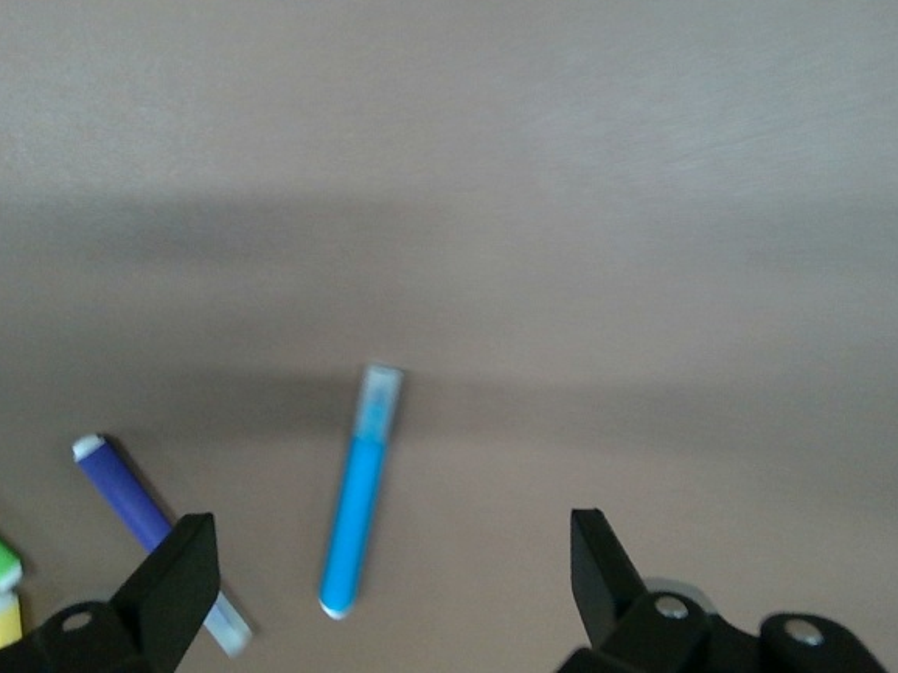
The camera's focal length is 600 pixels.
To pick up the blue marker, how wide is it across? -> 0.019 m.
